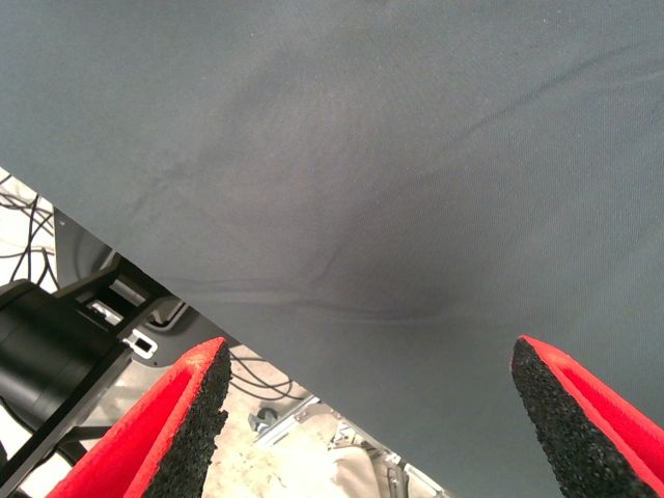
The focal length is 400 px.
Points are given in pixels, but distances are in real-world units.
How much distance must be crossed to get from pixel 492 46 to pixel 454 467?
29.1cm

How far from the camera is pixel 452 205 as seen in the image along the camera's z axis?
0.778 feet

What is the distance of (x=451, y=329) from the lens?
267 millimetres

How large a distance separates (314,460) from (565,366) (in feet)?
5.38

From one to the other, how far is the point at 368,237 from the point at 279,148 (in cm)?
7.5

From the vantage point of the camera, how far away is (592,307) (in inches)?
10.02

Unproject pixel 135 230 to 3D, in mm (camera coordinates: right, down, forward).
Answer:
(-128, -16, 256)

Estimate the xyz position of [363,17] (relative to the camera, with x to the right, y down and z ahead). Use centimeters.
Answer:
(1.5, -12.3, 20.3)

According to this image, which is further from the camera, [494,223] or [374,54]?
[494,223]

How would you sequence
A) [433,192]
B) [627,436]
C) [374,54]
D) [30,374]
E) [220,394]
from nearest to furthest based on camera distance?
[627,436]
[220,394]
[374,54]
[433,192]
[30,374]

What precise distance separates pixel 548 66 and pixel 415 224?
108 mm

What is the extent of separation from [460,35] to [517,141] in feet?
0.21

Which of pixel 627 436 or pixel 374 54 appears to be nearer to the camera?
pixel 627 436

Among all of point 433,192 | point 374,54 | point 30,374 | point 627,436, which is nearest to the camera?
point 627,436

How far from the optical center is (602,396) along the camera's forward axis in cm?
7.4

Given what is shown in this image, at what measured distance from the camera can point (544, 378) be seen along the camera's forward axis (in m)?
0.08

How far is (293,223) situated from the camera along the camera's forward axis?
0.25m

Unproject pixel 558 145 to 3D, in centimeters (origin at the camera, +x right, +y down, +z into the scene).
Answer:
(12.5, -6.2, 22.1)

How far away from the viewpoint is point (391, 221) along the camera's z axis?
0.24 metres

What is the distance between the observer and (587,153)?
8.71 inches

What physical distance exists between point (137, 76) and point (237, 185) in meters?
0.08

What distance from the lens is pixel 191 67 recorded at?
8.57 inches

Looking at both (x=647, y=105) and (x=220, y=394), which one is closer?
(x=220, y=394)
